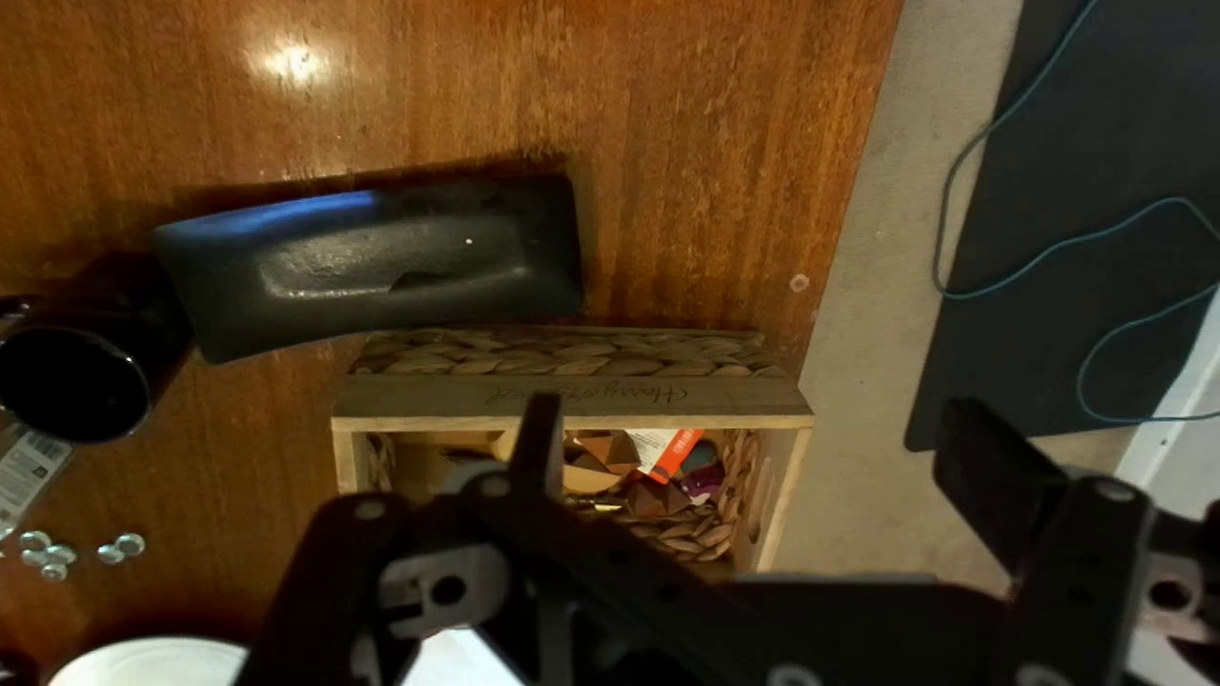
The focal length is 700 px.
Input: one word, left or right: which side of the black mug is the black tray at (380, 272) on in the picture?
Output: right
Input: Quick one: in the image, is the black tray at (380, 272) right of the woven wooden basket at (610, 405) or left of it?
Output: left
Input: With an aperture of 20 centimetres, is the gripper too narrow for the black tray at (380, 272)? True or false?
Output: false
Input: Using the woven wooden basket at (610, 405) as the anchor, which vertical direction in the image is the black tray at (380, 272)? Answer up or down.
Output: up
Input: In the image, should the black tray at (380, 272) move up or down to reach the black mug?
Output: down
